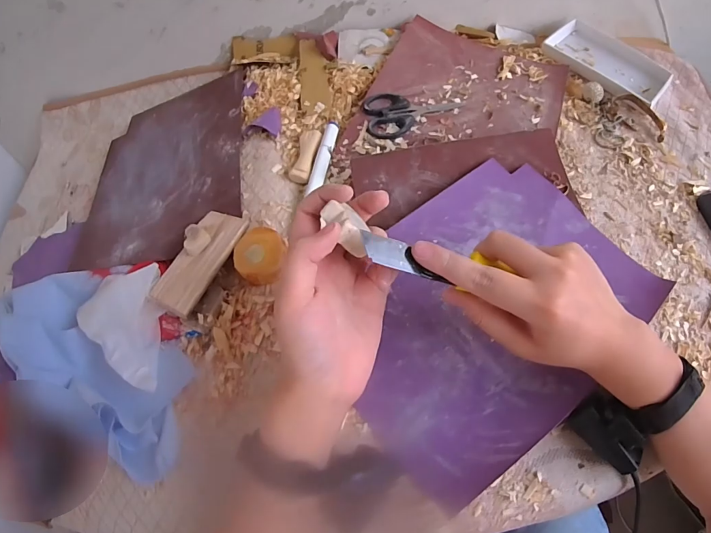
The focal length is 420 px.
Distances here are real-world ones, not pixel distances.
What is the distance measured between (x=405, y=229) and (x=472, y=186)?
0.08 meters

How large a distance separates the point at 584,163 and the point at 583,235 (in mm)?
101

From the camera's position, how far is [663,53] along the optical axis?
43.4cm

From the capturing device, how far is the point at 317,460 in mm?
262

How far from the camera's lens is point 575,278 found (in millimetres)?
230

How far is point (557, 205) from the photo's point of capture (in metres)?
0.37

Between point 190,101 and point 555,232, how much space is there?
48.9 cm

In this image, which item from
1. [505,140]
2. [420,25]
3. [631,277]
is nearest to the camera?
[631,277]

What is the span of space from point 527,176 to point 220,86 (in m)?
0.41

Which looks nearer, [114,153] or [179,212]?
[179,212]

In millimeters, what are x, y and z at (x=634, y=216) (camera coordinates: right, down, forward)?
(286, -49, 362)

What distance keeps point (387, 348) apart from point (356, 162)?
190 mm

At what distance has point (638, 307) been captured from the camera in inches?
11.43

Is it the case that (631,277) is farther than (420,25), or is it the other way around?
(420,25)

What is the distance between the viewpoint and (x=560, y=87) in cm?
44.7

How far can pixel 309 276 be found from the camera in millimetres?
242

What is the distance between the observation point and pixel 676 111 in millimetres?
411

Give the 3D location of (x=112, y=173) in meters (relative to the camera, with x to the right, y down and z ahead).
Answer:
(-0.336, -0.115, 0.489)

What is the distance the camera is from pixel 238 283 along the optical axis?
15.40 inches

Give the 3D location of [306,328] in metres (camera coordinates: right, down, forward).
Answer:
(-0.029, 0.035, 0.237)

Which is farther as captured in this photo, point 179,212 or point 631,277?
point 179,212

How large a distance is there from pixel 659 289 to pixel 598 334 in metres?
0.13

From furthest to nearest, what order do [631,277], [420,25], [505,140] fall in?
[420,25] > [505,140] > [631,277]
